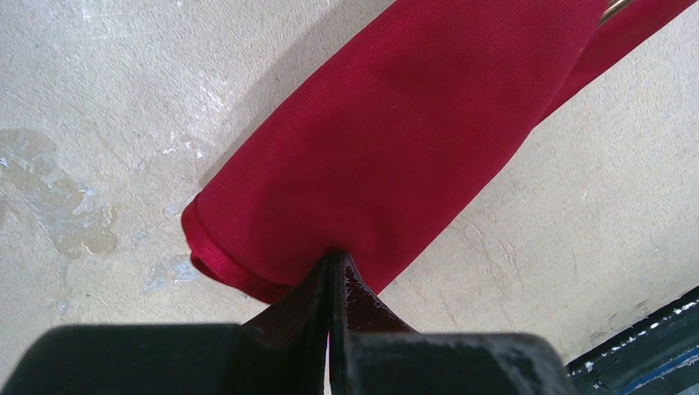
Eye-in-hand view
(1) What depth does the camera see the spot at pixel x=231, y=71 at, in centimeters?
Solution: 12
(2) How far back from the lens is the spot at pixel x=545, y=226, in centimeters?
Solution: 18
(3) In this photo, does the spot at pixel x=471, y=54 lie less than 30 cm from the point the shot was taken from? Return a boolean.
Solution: true
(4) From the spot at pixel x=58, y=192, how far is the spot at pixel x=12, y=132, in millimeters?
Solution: 24
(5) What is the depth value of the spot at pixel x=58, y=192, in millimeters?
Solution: 133
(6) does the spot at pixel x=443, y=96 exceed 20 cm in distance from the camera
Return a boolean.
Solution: false
